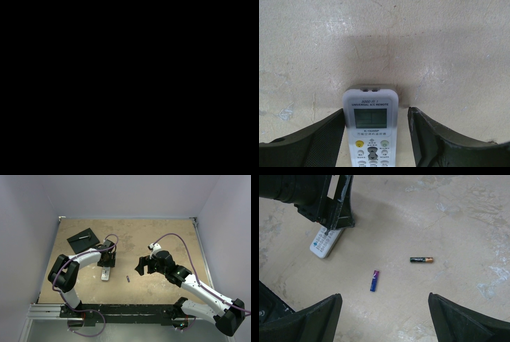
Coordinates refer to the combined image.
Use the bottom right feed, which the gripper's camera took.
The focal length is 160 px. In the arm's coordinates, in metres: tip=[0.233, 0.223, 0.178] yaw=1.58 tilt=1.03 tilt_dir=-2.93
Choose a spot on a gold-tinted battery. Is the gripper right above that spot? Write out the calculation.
Gold-tinted battery: pixel (421, 259)
Spot straight below the gripper: (413, 293)
Gap right in the picture: about 0.018 m
Gap up in the picture: about 0.062 m
Picture right, in the arm's axes = (cos(yaw), sin(yaw)) = (cos(1.58), sin(1.58)) = (-0.009, 1.000)
Picture up, in the arm's axes = (-sin(yaw), cos(yaw)) = (-1.000, -0.009)
Move = gap right * picture right + gap up * picture up = 0.018 * (-0.009, 1.000) + 0.062 * (-1.000, -0.009) = (-0.062, 0.017) m
New position = tip + move = (0.233, 0.223) + (-0.062, 0.017) = (0.171, 0.240) m
Distance to move = sqrt((-0.062)^2 + 0.017^2) = 0.064 m
Lined up (within 0.02 m)? 0.064 >= 0.02, so no
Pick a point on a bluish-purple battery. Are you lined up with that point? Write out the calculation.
Bluish-purple battery: pixel (374, 280)
Spot straight below the gripper: (413, 293)
Gap right in the picture: about -0.077 m
Gap up in the picture: about 0.026 m
Picture right, in the arm's axes = (cos(yaw), sin(yaw)) = (cos(1.58), sin(1.58)) = (-0.009, 1.000)
Picture up, in the arm's axes = (-sin(yaw), cos(yaw)) = (-1.000, -0.009)
Move = gap right * picture right + gap up * picture up = -0.077 * (-0.009, 1.000) + 0.026 * (-1.000, -0.009) = (-0.025, -0.077) m
New position = tip + move = (0.233, 0.223) + (-0.025, -0.077) = (0.208, 0.146) m
Distance to move = sqrt((-0.025)^2 + (-0.077)^2) = 0.081 m
Lined up (within 0.02 m)? 0.081 >= 0.02, so no
